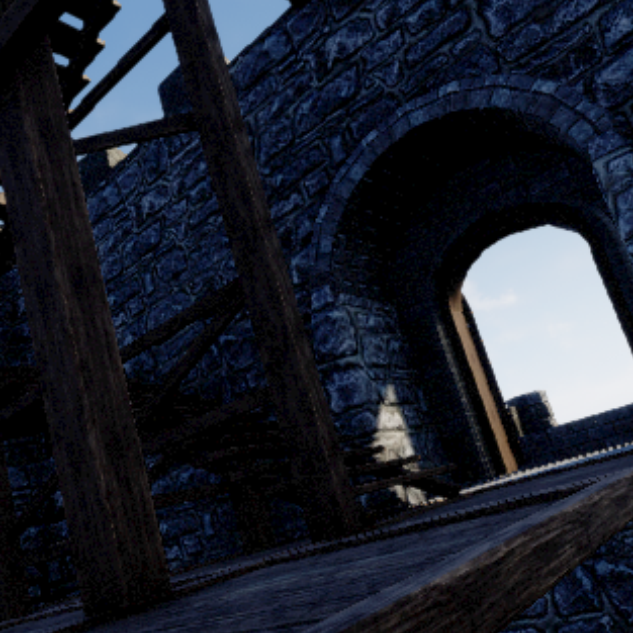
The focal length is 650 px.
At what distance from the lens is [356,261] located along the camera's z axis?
7.77 meters

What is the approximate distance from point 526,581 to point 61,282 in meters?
2.68

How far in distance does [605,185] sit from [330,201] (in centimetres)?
285

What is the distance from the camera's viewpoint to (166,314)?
9.04 meters

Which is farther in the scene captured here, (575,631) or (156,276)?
(156,276)

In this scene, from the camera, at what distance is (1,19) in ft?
11.6

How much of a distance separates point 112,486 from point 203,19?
4.23 meters

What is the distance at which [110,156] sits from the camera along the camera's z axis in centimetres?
1267

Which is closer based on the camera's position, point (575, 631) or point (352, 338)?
point (575, 631)

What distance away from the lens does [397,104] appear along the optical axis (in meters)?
7.14

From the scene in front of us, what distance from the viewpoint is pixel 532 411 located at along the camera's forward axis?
1125 centimetres

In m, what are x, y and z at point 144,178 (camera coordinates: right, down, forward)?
(-2.56, -1.98, 9.55)

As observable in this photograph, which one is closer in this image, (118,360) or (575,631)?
(118,360)

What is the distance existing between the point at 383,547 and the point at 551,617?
385 cm

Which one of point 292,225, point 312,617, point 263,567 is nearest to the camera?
point 312,617

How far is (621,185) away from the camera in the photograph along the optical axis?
18.2ft

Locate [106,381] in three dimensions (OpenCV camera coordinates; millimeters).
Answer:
(-1097, 342, 3264)

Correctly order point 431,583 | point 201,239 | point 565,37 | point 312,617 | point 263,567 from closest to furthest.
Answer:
point 431,583
point 312,617
point 263,567
point 565,37
point 201,239

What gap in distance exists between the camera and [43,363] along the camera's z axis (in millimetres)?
3328

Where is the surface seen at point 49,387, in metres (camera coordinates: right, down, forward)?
(-1.41, 0.38, 3.28)

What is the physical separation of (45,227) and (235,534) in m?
5.63

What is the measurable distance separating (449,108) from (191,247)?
12.7 ft

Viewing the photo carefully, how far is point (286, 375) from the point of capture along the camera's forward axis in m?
4.79
